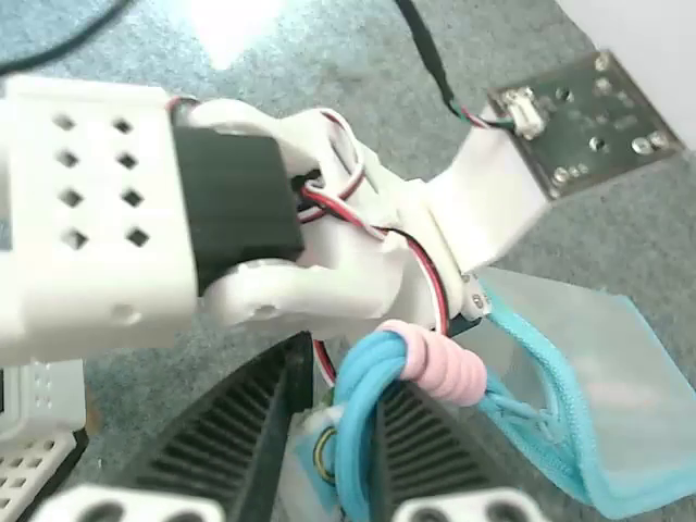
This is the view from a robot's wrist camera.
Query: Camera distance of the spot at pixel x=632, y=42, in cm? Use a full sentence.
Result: The camera sees the spot at pixel x=632, y=42 at a depth of 49.8 cm.
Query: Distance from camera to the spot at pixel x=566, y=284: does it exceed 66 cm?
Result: no
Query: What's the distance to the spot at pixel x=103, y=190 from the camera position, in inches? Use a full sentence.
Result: The spot at pixel x=103, y=190 has a depth from the camera of 4.2 in.
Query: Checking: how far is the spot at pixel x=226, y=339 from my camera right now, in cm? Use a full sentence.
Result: The distance from the camera to the spot at pixel x=226, y=339 is 34.5 cm.
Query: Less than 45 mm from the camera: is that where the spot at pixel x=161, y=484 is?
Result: no
